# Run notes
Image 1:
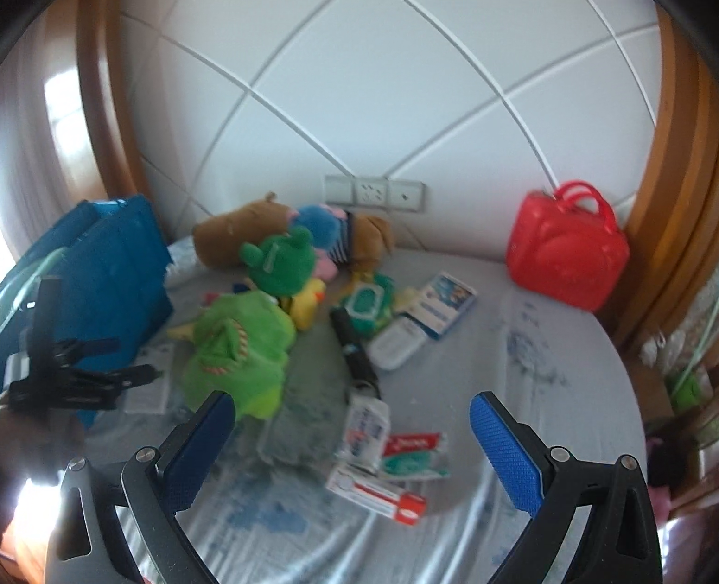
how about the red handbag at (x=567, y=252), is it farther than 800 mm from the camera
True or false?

false

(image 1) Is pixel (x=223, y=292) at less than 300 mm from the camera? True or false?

false

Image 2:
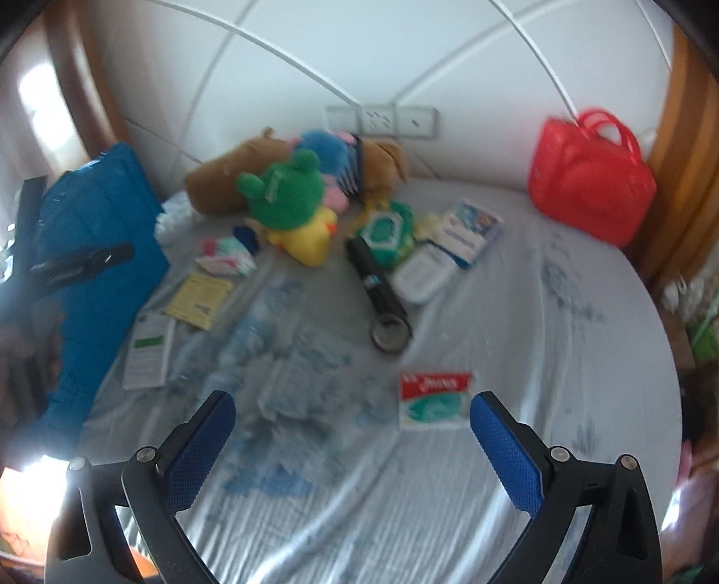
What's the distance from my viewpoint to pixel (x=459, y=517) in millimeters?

Around 245 mm.

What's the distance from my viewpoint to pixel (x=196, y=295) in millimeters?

That's 461 mm.

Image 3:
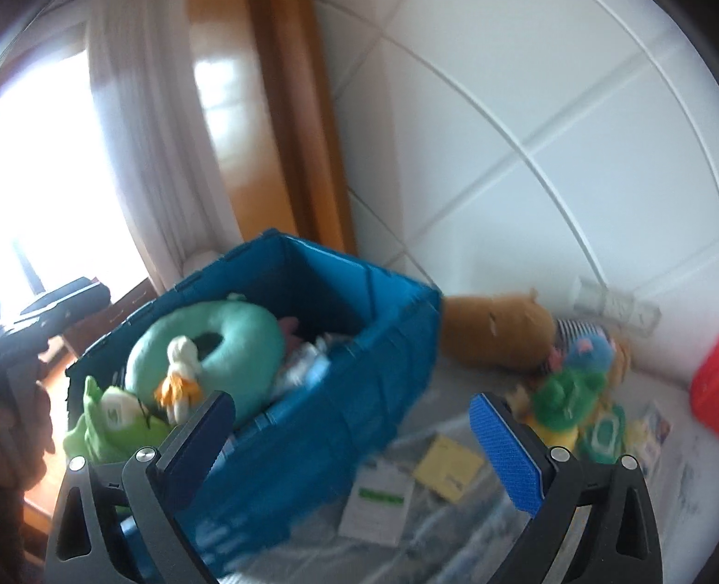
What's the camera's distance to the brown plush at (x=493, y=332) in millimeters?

521 mm from the camera.

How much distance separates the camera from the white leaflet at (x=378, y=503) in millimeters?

382 mm or so.

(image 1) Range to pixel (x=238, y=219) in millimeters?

I'd say 560 mm.

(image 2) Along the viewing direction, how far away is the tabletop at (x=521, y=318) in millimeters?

Around 407 mm.

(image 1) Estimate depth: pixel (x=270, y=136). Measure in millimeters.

About 600 mm.

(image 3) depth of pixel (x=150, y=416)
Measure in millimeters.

About 270 mm from the camera.

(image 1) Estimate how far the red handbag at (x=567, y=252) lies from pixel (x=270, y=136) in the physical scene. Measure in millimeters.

About 730 mm, straight-line.

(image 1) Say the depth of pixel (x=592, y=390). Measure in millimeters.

Pixel (x=592, y=390) sits about 415 mm away.

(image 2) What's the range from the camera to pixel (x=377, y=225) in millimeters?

I'd estimate 530 mm.

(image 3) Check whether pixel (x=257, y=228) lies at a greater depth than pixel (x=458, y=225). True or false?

true

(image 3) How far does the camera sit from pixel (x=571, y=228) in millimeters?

Pixel (x=571, y=228) sits about 487 mm away.

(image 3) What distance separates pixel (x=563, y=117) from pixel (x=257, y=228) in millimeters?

approx 904 mm

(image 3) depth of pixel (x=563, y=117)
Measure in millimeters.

Close to 382 mm.

